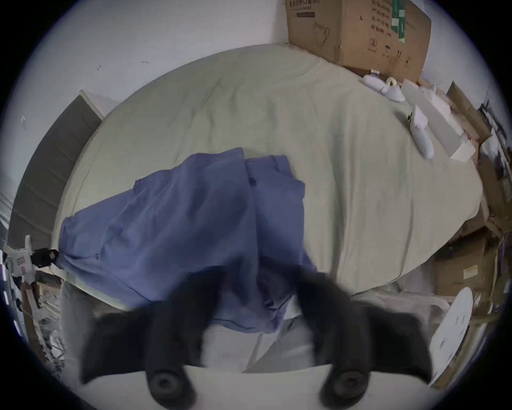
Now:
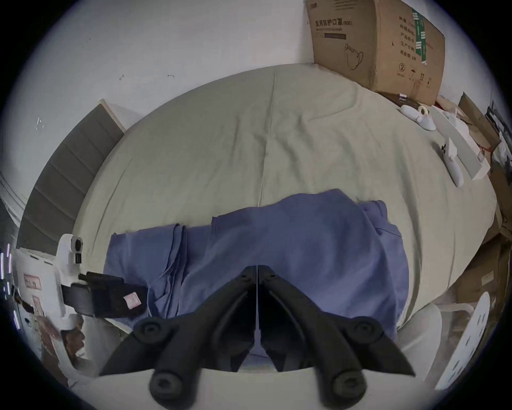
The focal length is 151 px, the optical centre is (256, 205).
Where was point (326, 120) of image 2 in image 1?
[262, 89]
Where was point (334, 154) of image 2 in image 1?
[254, 118]
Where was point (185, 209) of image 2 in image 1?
[127, 178]
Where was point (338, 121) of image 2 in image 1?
[275, 89]
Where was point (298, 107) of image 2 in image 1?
[241, 81]
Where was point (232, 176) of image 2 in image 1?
[162, 147]
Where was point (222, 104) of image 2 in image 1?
[180, 85]
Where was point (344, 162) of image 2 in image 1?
[262, 124]
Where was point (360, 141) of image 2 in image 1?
[292, 104]
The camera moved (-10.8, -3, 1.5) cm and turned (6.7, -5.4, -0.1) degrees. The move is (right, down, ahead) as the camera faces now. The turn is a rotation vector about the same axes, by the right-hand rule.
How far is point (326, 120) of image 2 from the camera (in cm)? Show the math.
In image 1: (262, 89)
Lens distortion: too large to triangulate
Depth ≈ 26.4 cm
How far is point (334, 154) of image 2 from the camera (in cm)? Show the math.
In image 1: (254, 118)
Lens distortion: too large to triangulate
Depth ≈ 21.6 cm
